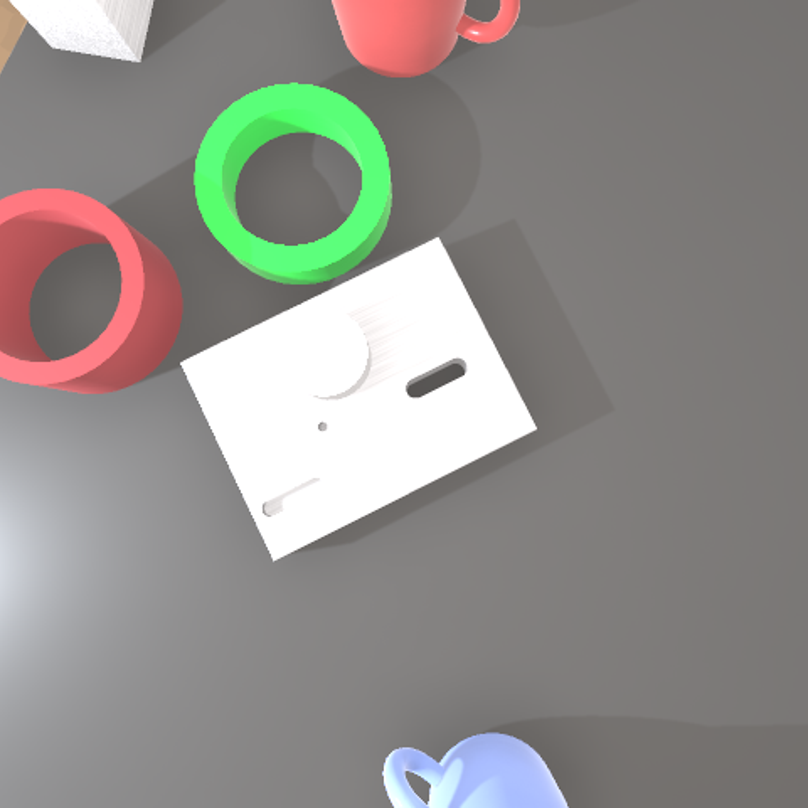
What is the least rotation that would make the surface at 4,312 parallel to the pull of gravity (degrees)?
0
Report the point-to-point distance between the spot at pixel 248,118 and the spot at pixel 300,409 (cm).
16.0
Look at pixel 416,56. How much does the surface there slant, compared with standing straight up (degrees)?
5
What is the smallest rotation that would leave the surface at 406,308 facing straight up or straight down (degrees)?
0
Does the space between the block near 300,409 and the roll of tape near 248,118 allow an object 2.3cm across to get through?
No
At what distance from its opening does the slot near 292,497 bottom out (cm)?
0.5
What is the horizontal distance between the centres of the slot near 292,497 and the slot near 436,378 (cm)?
9.7
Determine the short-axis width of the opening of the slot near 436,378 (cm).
1.1
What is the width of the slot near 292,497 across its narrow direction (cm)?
0.8
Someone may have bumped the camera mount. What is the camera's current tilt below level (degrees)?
85
